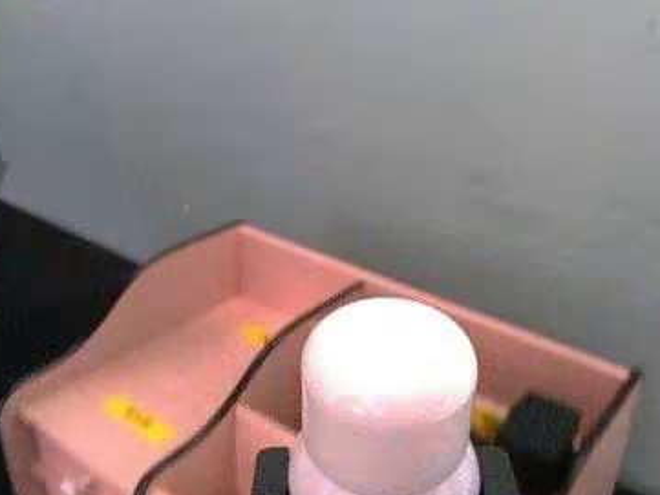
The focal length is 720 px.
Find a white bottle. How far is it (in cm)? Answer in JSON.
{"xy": [383, 472], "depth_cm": 12.9}
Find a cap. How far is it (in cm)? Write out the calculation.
Pixel: (392, 366)
Endpoints: (304, 398), (470, 398)
Size in pixels = 470 − 304 = 166 px
Real size ≈ 3.1 cm
Depth = focal length × real size / size in pixels = 720 × 3.1 / 166 = 13.4 cm
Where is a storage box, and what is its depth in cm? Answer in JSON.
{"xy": [136, 439], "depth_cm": 37.5}
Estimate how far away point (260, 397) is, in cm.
38.2
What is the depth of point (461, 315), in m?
0.399
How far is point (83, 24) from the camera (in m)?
0.666
